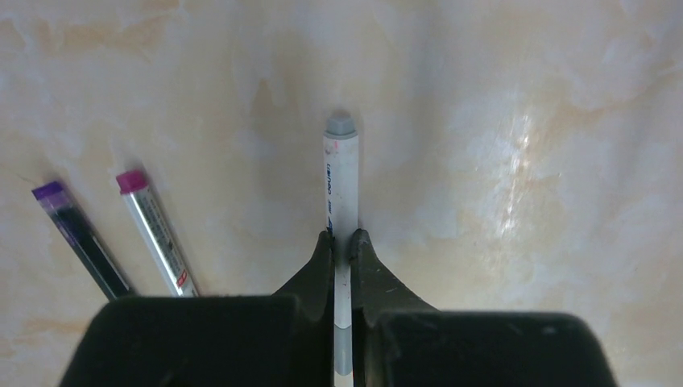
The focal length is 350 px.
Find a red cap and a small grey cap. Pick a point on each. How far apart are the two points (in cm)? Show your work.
Red cap: pixel (131, 181), depth ≈ 14.0 cm
Small grey cap: pixel (340, 131), depth ≈ 13.2 cm
Offset across the image ≈ 8.7 cm
Depth offset = 14.0 − 13.2 = 0.8 cm
Straight-line distance = √(offset across the image² + depth offset²) = √(8.7² + 0.8²) = 8.7 cm
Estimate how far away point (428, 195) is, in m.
0.143
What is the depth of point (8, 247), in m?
0.165
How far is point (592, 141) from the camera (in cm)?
13.1
